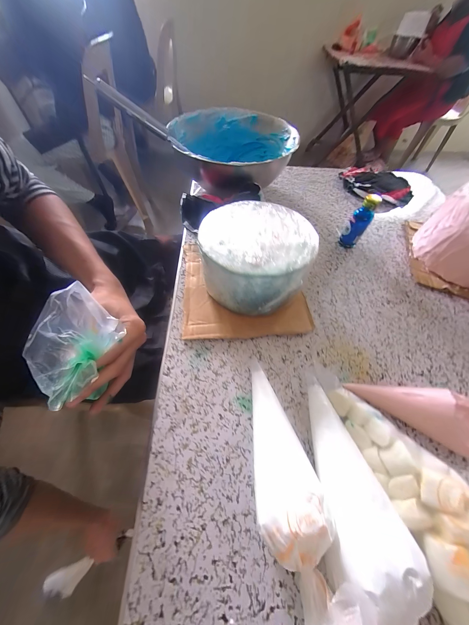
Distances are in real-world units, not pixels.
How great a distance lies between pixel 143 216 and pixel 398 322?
5.082ft

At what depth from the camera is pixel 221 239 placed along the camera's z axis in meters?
0.248

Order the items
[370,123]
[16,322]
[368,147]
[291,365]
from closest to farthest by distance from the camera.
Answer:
[291,365]
[16,322]
[370,123]
[368,147]

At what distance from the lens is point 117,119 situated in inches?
42.63

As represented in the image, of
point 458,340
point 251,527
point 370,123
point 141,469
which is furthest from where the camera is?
point 370,123

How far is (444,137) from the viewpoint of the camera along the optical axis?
5.739 feet

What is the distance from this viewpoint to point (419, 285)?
0.338 m

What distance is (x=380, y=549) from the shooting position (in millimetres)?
142

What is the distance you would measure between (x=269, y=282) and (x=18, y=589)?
44.70 inches

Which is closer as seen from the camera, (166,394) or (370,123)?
(166,394)

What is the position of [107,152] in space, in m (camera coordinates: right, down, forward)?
(-0.653, -0.826, 1.075)

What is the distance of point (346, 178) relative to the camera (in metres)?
0.487

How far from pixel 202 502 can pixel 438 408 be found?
0.812 ft

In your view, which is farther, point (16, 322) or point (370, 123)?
point (370, 123)

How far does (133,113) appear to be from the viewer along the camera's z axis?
318mm

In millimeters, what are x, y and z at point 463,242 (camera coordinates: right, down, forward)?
(331, -100, 300)

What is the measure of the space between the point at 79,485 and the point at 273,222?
92.5cm

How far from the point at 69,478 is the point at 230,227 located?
0.904 m

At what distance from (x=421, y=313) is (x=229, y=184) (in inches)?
14.57

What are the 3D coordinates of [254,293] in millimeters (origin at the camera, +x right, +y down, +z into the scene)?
(23, -22, 241)

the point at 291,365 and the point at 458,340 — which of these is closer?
the point at 291,365

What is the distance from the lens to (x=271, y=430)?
0.198m

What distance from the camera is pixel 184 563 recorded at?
6.71 inches
